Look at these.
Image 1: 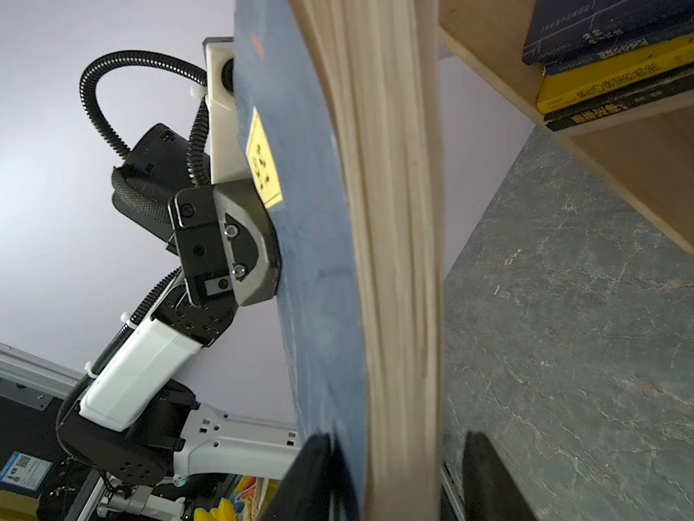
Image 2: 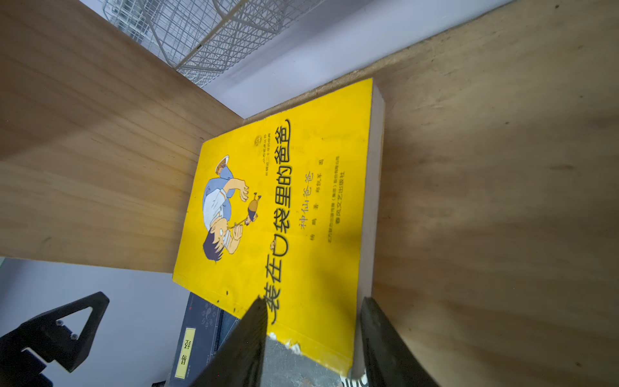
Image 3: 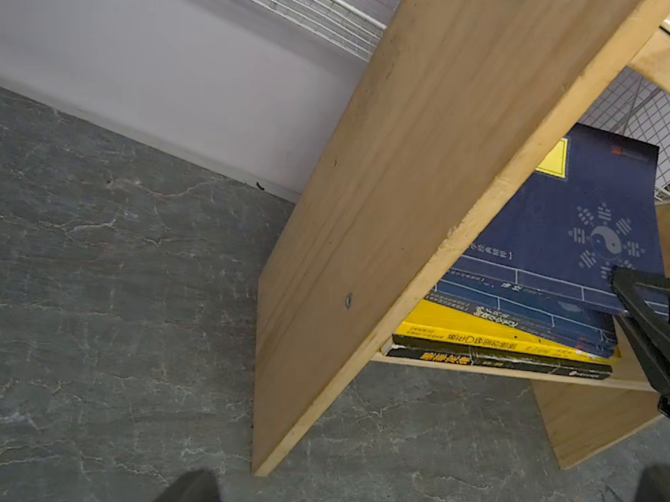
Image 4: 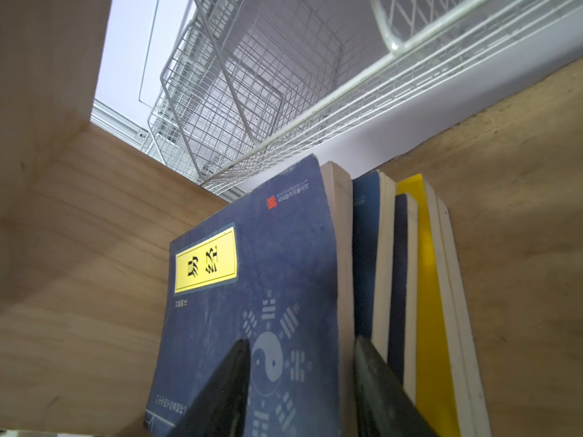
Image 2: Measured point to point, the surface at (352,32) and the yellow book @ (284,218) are 33.3 cm apart.
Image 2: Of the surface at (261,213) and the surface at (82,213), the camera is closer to the surface at (261,213).
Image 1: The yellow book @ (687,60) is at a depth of 19.2 cm.
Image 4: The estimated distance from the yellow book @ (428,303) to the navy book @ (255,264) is 8.0 cm.
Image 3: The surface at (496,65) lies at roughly 21.6 cm from the camera.
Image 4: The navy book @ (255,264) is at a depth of 13.1 cm.
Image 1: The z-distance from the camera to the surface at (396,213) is 6.3 cm.
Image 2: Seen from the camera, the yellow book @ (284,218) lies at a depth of 13.2 cm.
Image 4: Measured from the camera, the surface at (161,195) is 24.4 cm away.
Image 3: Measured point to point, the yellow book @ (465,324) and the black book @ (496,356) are 4.1 cm apart.
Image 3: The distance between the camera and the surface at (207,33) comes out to 55.9 cm.
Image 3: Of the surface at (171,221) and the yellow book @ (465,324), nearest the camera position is the yellow book @ (465,324).
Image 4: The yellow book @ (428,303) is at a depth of 10.7 cm.
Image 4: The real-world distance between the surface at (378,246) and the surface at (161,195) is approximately 20.9 cm.
